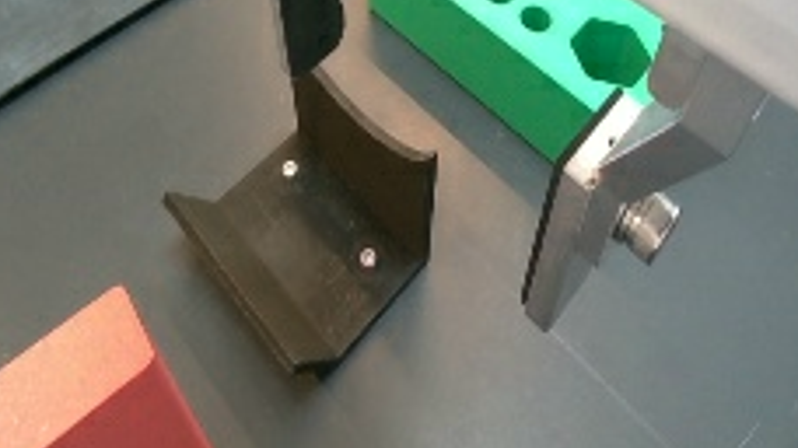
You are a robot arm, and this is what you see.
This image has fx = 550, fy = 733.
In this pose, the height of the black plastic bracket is 59 millimetres.
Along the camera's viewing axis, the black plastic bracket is 347 millimetres out.
